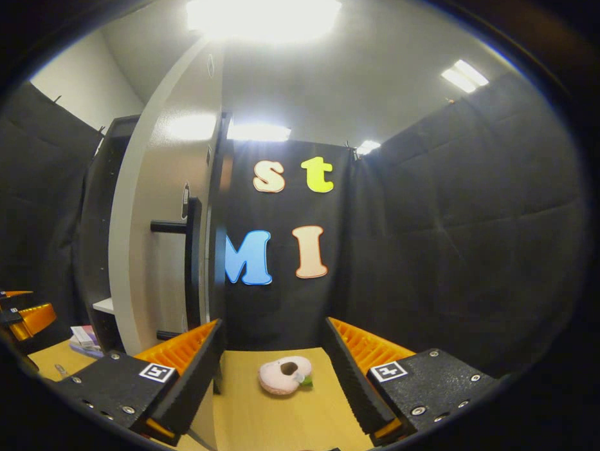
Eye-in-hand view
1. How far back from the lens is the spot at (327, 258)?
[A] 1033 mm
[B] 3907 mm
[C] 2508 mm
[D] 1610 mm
[A]
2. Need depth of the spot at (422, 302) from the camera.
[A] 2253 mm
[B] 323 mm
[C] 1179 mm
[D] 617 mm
[D]
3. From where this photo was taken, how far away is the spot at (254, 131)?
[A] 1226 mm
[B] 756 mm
[A]
